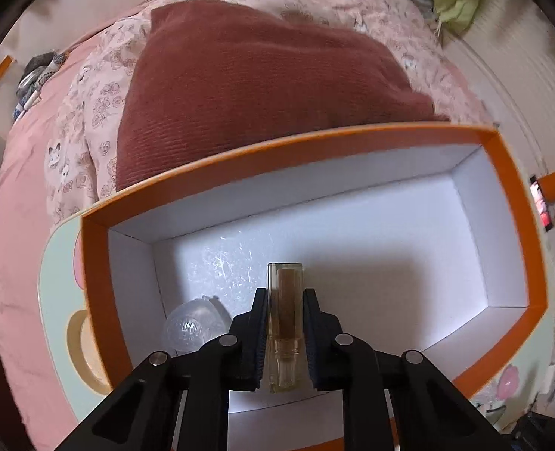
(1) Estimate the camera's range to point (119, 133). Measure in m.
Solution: Its depth is about 0.176m.
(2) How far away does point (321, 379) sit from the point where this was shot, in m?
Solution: About 0.060m.
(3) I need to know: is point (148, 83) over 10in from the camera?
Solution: No
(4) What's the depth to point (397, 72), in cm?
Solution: About 18.9cm.
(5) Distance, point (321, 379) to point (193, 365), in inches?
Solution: My estimate is 1.6in.
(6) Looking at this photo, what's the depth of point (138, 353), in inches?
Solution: That's 3.5in.
